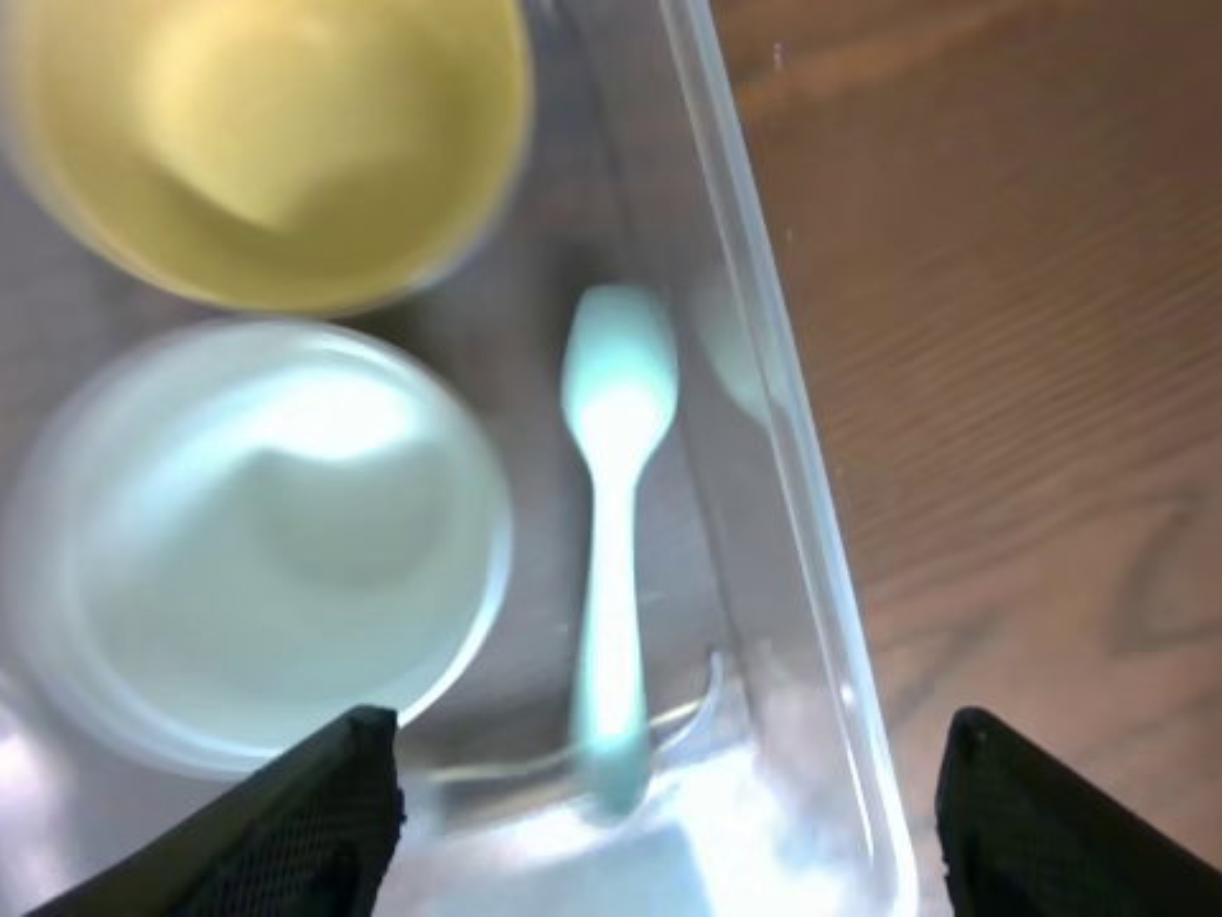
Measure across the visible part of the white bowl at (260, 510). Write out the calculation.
Actual span: about 15.3 cm
Edge pixels: (10, 616), (498, 461)
Apparent span = sqrt((498 - 10)^2 + (616 - 461)^2) = 512 px
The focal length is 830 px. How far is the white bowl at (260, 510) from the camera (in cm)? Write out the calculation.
Depth = focal length * actual span / apparent span = 830 * 15.3 / 512 = 24.8 cm
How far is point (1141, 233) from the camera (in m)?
0.298
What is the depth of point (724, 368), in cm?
27.7
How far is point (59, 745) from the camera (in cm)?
25.0
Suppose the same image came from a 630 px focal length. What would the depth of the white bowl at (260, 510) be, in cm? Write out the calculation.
Depth = focal length * actual span / apparent span = 630 * 15.3 / 512 = 18.8 cm
